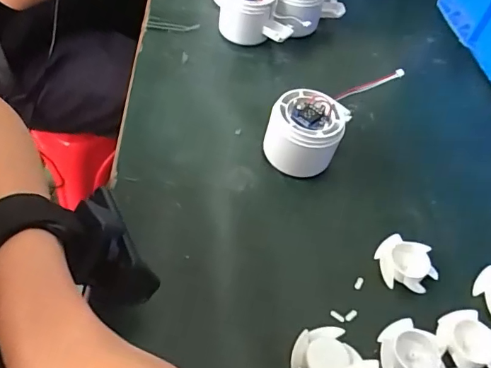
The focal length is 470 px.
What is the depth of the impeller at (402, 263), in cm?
33.8
